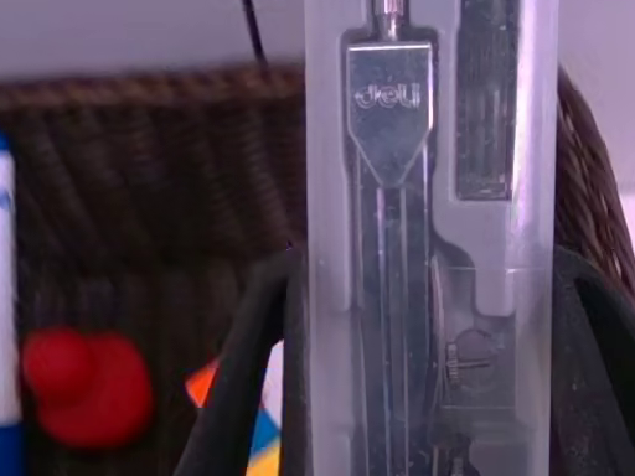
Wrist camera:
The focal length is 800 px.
Range to the surface at (x=129, y=72), in cm? Tell me briefly.
Seen from the camera, the surface at (x=129, y=72) lies at a depth of 30.2 cm.
Range to the surface at (x=340, y=189), in cm? Tell me briefly.
Seen from the camera, the surface at (x=340, y=189) lies at a depth of 11.5 cm.
Range to the surface at (x=342, y=5), in cm? Tell me briefly.
Seen from the camera, the surface at (x=342, y=5) lies at a depth of 11.3 cm.
Range to the surface at (x=231, y=210), in cm? Tell me briefly.
Seen from the camera, the surface at (x=231, y=210) lies at a depth of 34.2 cm.
Range to the surface at (x=362, y=402), in cm? Tell me briefly.
Seen from the camera, the surface at (x=362, y=402) lies at a depth of 11.6 cm.
Range to the surface at (x=106, y=217), in cm? Tell me briefly.
Seen from the camera, the surface at (x=106, y=217) lies at a depth of 34.3 cm.
